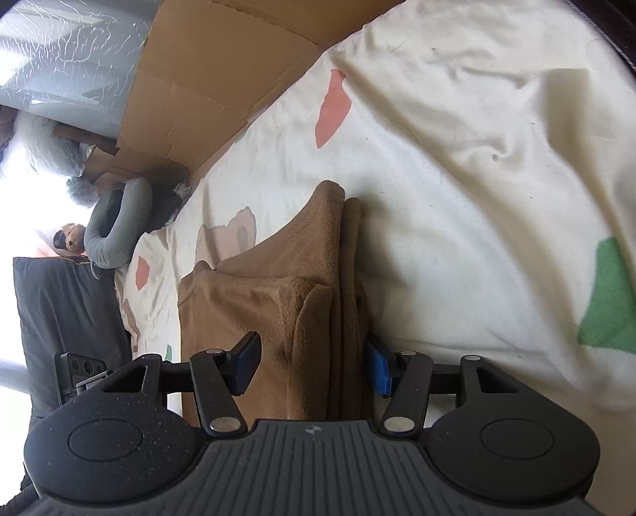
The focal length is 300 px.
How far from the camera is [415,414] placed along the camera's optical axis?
0.060 metres

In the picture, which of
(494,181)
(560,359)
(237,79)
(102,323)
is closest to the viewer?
(560,359)

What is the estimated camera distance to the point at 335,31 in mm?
242

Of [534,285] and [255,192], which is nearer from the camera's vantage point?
[534,285]

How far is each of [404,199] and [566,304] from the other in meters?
0.095

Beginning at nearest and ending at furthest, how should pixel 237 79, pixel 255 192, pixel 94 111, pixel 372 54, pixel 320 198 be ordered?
pixel 320 198
pixel 372 54
pixel 255 192
pixel 237 79
pixel 94 111

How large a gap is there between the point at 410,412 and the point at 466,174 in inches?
4.25

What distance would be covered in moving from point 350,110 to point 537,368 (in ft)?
0.672

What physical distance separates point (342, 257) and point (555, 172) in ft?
0.340

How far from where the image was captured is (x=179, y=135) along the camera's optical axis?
1.686 feet

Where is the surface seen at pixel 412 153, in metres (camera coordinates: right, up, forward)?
(0.048, 0.060, 0.137)

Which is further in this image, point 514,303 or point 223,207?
point 223,207

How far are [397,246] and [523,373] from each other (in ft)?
0.280

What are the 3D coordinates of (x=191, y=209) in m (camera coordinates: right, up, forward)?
(-0.227, 0.111, 0.494)

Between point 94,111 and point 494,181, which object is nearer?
point 494,181

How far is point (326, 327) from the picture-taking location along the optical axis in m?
0.126

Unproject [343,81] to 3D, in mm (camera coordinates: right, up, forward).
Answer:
(21, 150, 198)

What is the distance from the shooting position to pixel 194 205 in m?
0.489

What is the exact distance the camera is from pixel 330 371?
0.124 metres

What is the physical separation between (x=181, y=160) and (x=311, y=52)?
46.6 cm

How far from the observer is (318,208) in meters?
0.156

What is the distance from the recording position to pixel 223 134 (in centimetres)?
50.1

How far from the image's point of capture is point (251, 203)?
0.298m
